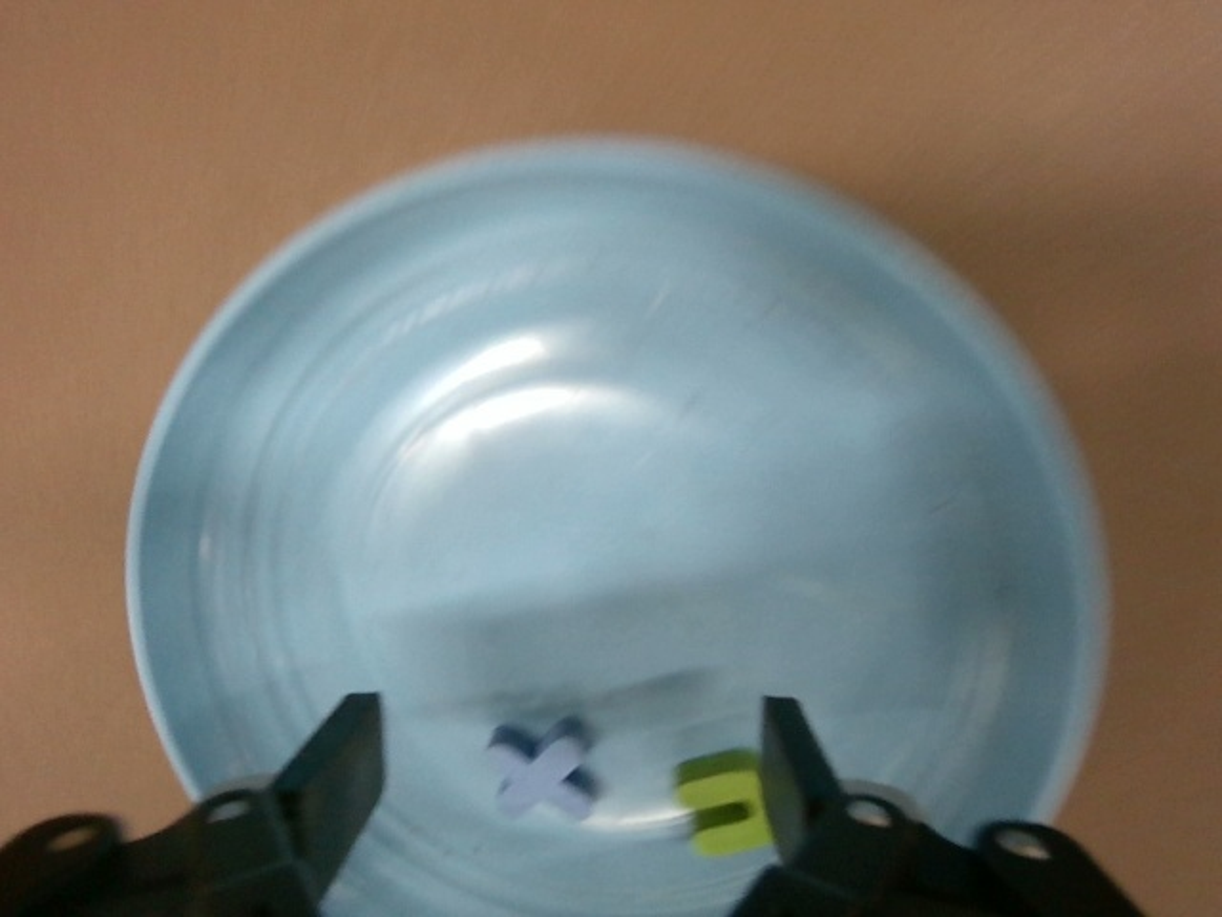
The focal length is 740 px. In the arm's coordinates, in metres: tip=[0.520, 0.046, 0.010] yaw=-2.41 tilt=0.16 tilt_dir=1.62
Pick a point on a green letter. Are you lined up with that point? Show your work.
Green letter: at (722, 803)
Where the gripper would land: (579, 713)
Gap right in the image ~ 0.034 m
Gap up in the image ~ -0.018 m
Image right, in the arm's axes = (cos(yaw), sin(yaw)) = (cos(-2.41), sin(-2.41)) = (-0.744, -0.668)
Image up, in the arm's axes = (-sin(yaw), cos(yaw)) = (0.668, -0.744)
Move = gap right * image right + gap up * image up = 0.034 * (-0.744, -0.668) + (-0.018) * (0.668, -0.744) = (-0.037, -0.009) m
Target = tip + move = (0.520, 0.046) + (-0.037, -0.009) = (0.483, 0.037) m
Length of the move = sqrt((-0.037)**2 + (-0.009)**2) = 0.038 m
Lined up (within 0.02 m)? 0.038 >= 0.02, so no
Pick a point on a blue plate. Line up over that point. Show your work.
Blue plate: at (611, 383)
Where the gripper would land: (579, 713)
Gap right in the image ~ 0.010 m
Gap up in the image ~ 0.080 m
Image right, in the arm's axes = (cos(yaw), sin(yaw)) = (cos(-2.41), sin(-2.41)) = (-0.744, -0.668)
Image up, in the arm's axes = (-sin(yaw), cos(yaw)) = (0.668, -0.744)
Move = gap right * image right + gap up * image up = 0.010 * (-0.744, -0.668) + 0.080 * (0.668, -0.744) = (0.046, -0.066) m
Target = tip + move = (0.520, 0.046) + (0.046, -0.066) = (0.566, -0.020) m
Length of the move = sqrt(0.046**2 + (-0.066)**2) = 0.080 m
Lined up before moving (within 0.02 m)? 0.080 >= 0.02, so no
